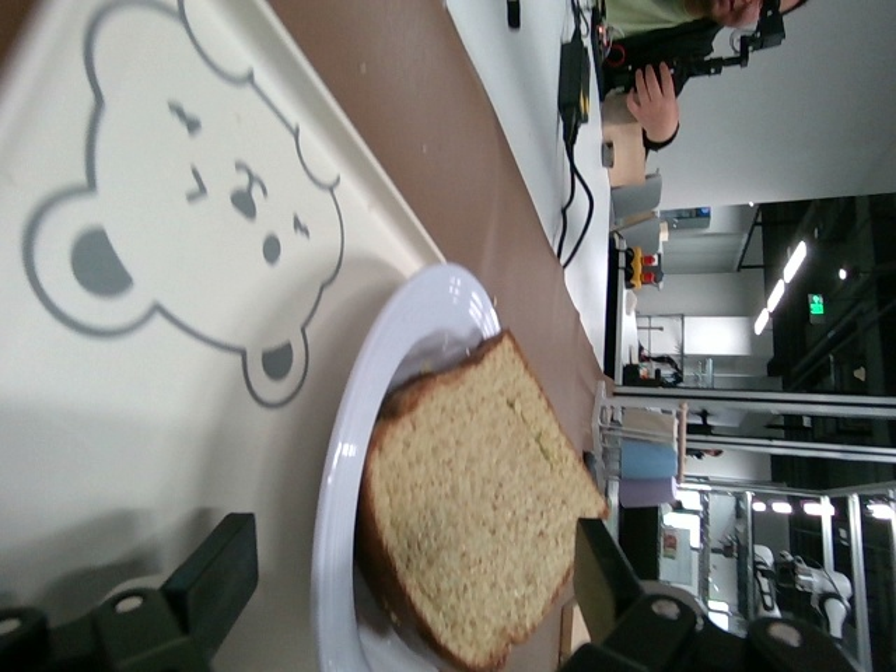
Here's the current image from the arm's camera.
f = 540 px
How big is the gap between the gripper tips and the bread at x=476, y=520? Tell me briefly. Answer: 63 mm.
